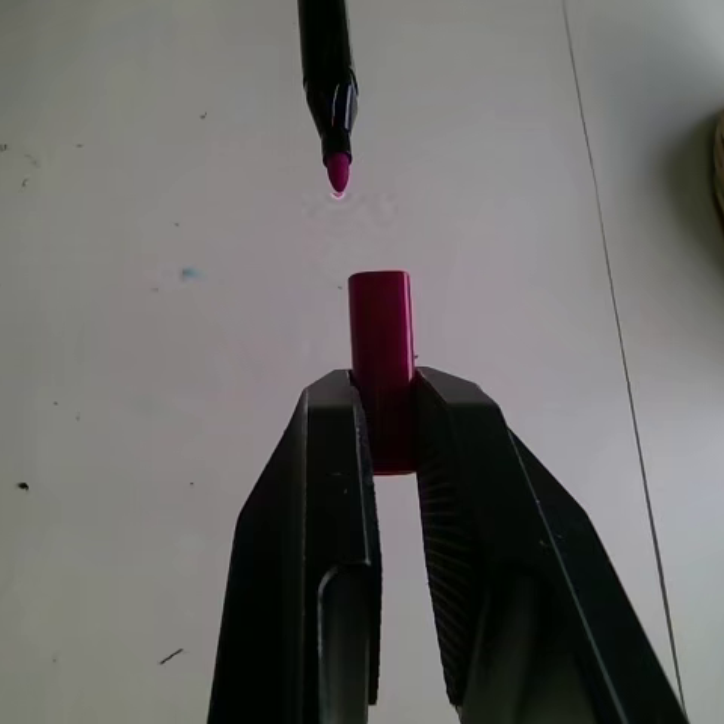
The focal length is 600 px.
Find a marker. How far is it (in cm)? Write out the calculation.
Position in the image: (340, 79)
Edge pixels: (306, 98), (357, 94)
Apparent span = √((357 - 306)² + (98 - 94)²) = 51 px
Physical span ≈ 1.0 cm
Depth = focal length × physical span / apparent span = 600 × 1.0 / 51 = 11.8 cm
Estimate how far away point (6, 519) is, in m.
0.14
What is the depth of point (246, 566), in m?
0.06
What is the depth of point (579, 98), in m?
0.32
